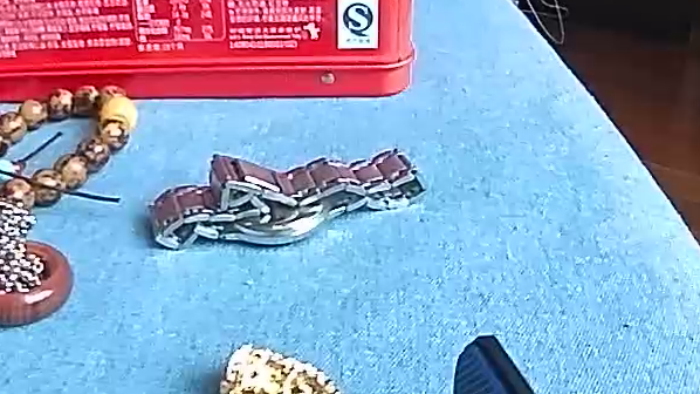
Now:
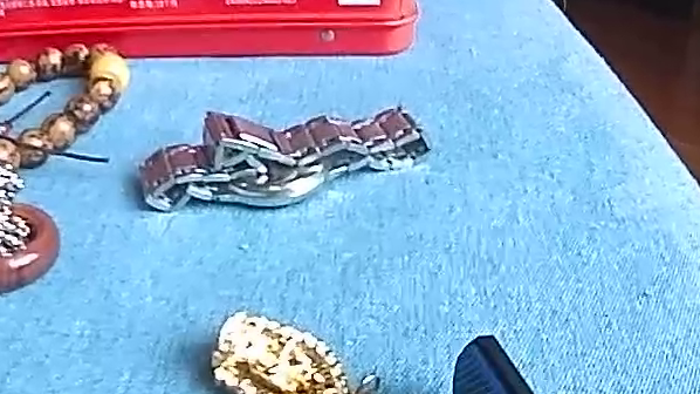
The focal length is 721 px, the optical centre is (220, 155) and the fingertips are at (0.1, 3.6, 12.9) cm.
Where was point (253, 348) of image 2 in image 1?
[258, 377]
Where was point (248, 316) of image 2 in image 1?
[254, 348]
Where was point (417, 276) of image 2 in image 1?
[411, 309]
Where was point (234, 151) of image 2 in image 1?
[239, 193]
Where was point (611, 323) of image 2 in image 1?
[593, 352]
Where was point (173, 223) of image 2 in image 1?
[181, 260]
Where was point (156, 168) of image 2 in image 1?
[165, 208]
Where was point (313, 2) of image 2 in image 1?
[313, 46]
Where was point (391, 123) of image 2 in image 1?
[388, 165]
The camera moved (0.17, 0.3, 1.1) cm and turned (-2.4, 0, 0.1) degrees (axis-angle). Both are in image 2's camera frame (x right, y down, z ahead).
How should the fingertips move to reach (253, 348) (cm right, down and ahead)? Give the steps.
In image 1: (258, 377)
Lens distortion: small
Without the rotation = (258, 377) rotated by (2.4, 0, -0.1) degrees = (258, 344)
Disparity in x = 258 − 253 = 5 px, too small to triangulate
Estimated depth ≈ 13.1 cm
Right of the camera = (x − centre x) × depth / focal length = (253 − 220) × 13.1 / 721 = 0.6 cm
Down from the camera = (y − centre y) × depth / focal length = (348 − 155) × 13.1 / 721 = 3.5 cm
From the fingertips = (right, down, depth) − fingertips = (0.6, 3.5, 13.1) − (0.1, 3.6, 12.9) = (0.5, -0.1, 0.2) cm
Between the fingers? yes
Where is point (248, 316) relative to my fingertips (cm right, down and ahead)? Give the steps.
In image 1: (254, 348)
Lens distortion: small
Without the rotation = (254, 348) rotated by (2.4, 0, -0.1) degrees = (254, 316)
Disparity in x = 254 − 248 = 6 px, too small to triangulate
Estimated depth ≈ 13.6 cm
Right of the camera = (x − centre x) × depth / focal length = (248 − 220) × 13.6 / 721 = 0.5 cm
Down from the camera = (y − centre y) × depth / focal length = (316 − 155) × 13.6 / 721 = 3.0 cm
From the fingertips = (right, down, depth) − fingertips = (0.5, 3.0, 13.6) − (0.1, 3.6, 12.9) = (0.4, -0.6, 0.7) cm
Between the fingers? maybe
